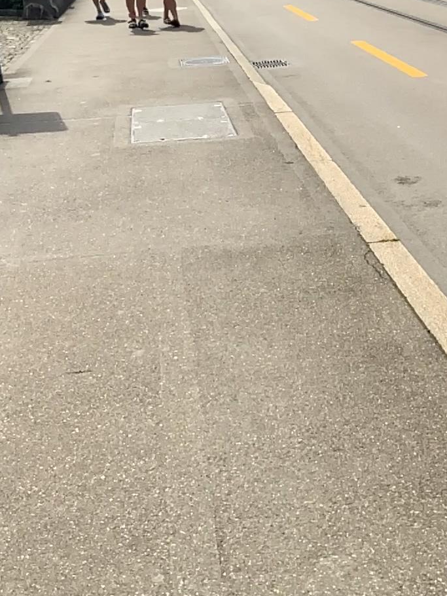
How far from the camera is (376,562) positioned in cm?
247

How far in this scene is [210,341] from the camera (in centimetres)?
374

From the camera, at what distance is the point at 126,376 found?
3.51 meters

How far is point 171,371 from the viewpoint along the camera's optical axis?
353 cm

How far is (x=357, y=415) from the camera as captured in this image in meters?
3.14

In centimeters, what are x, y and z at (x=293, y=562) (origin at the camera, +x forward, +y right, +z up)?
(249, 16, -60)

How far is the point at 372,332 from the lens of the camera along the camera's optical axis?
3.72m

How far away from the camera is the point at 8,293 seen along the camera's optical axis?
14.3ft

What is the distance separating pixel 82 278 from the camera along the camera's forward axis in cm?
446

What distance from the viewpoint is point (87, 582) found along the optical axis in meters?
2.49
